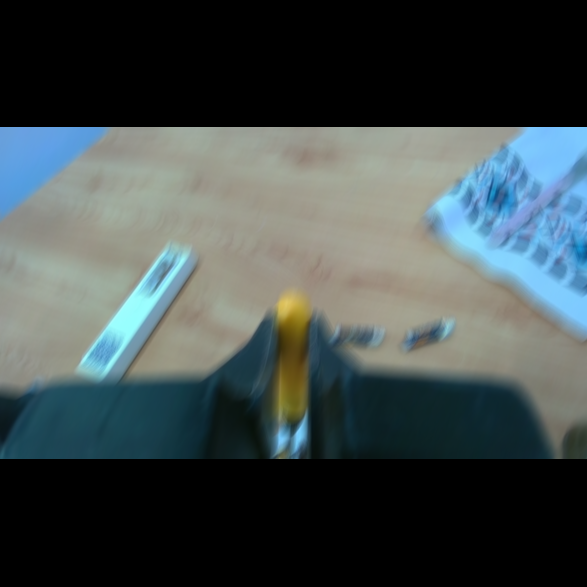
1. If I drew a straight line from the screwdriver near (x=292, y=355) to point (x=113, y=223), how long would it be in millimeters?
390 mm
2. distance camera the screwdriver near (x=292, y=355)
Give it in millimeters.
137 mm
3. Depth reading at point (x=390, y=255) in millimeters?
306 mm
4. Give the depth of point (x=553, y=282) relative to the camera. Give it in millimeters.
255 mm
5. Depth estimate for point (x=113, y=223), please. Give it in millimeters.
411 mm
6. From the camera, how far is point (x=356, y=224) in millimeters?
337 mm
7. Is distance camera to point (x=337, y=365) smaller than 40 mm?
No
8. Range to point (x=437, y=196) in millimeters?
342 mm
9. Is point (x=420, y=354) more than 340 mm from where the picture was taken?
No
